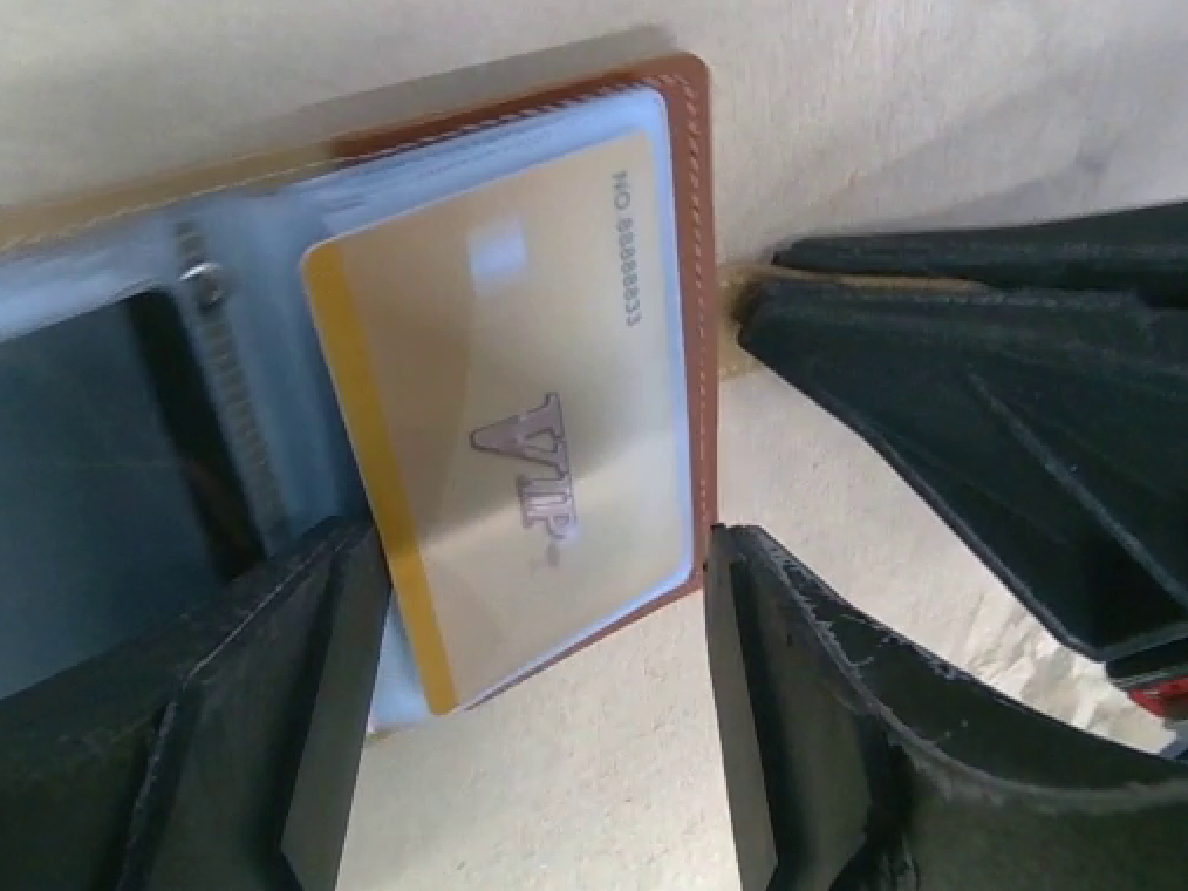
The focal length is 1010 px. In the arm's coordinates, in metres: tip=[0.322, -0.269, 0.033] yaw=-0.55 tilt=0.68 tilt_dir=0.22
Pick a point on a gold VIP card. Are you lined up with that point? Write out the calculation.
Gold VIP card: at (497, 317)
Going straight down, the gripper lands at: (518, 513)
Error right in the image ~ -0.003 m
Error up in the image ~ 0.033 m
Image right, in the arm's axes = (cos(yaw), sin(yaw)) = (cos(-0.55), sin(-0.55)) = (0.853, -0.523)
Image up, in the arm's axes = (-sin(yaw), cos(yaw)) = (0.523, 0.853)
Move = error right * image right + error up * image up = -0.003 * (0.853, -0.523) + 0.033 * (0.523, 0.853) = (0.015, 0.030) m
Goal = tip + move = (0.322, -0.269) + (0.015, 0.030) = (0.337, -0.239) m
Length of the move = sqrt(0.015**2 + 0.030**2) = 0.034 m
Lined up (within 0.02 m)? 0.034 >= 0.02, so no
